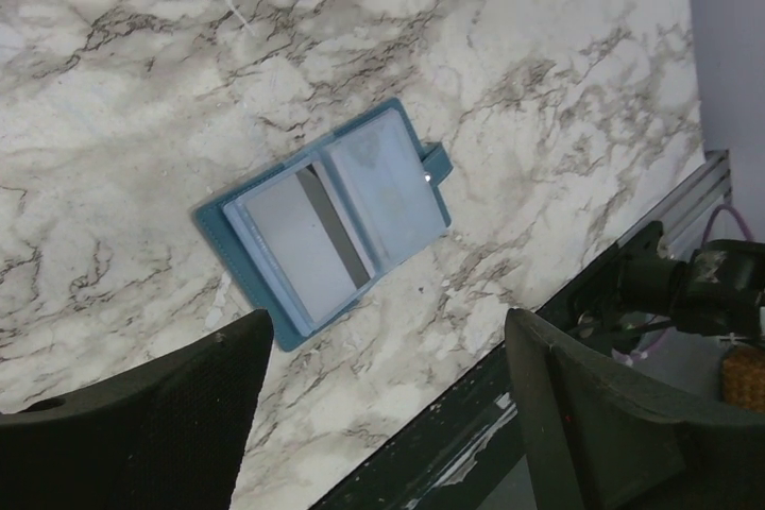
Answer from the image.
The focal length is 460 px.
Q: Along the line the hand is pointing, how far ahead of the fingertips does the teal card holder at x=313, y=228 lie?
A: It's 112 millimeters.
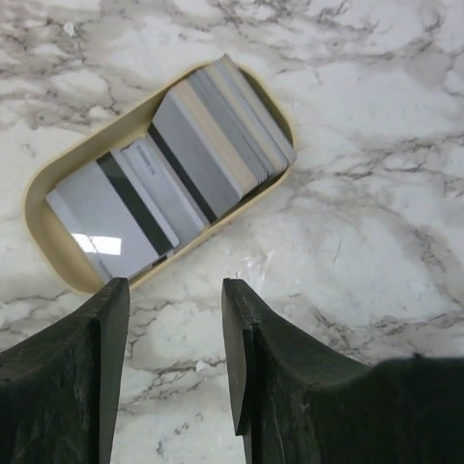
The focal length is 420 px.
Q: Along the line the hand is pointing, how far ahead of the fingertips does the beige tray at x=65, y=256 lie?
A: It's 105 millimeters.
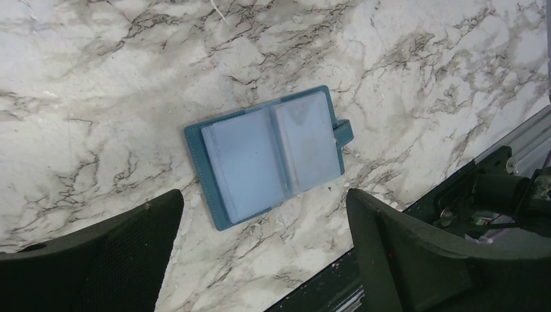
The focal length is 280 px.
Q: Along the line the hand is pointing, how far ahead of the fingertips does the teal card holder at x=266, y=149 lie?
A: It's 100 millimeters.
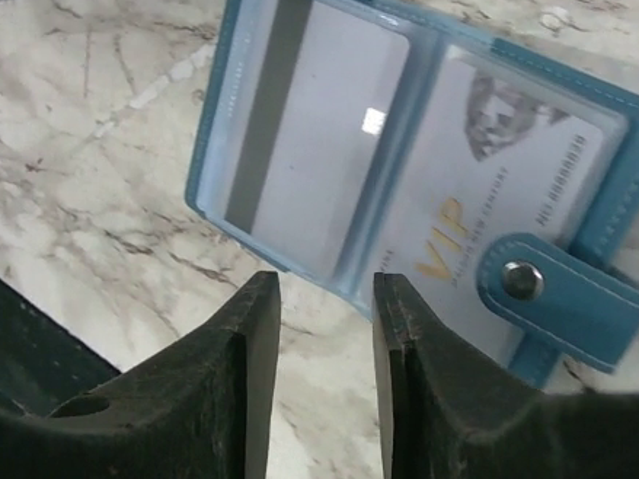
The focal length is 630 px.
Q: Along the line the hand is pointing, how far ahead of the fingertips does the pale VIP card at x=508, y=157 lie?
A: It's 39 millimeters.
